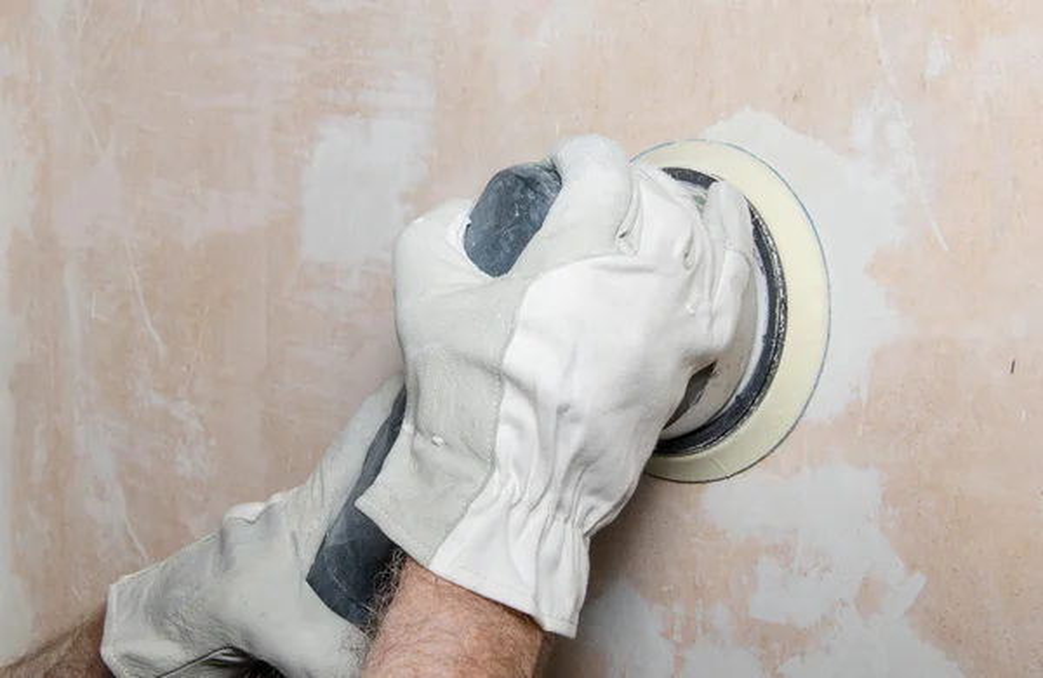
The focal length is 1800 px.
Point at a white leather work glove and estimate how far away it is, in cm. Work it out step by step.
Position in the image: (551, 374)
Endpoints: (440, 576), (663, 172)
Apparent span = √((663 − 440)² + (576 − 172)²) = 461 px
Actual span ≈ 18.1 cm
Distance = focal length × actual span ÷ apparent span = 1800 × 18.1 ÷ 461 = 70.7 cm
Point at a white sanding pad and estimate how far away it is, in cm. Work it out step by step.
Position in the image: (793, 322)
Endpoints: (751, 465), (762, 162)
Apparent span = √((762 − 751)² + (465 − 162)²) = 303 px
Actual span ≈ 13.9 cm
Distance = focal length × actual span ÷ apparent span = 1800 × 13.9 ÷ 303 = 82.6 cm
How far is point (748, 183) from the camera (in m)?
0.831
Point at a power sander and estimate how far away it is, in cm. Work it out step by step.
Position in the image: (711, 397)
Endpoints: (252, 673), (816, 240)
Apparent span = √((816 − 252)² + (673 − 240)²) = 711 px
Actual span ≈ 32.3 cm
Distance = focal length × actual span ÷ apparent span = 1800 × 32.3 ÷ 711 = 81.8 cm
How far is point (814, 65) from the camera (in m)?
0.810
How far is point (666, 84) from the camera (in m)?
0.859
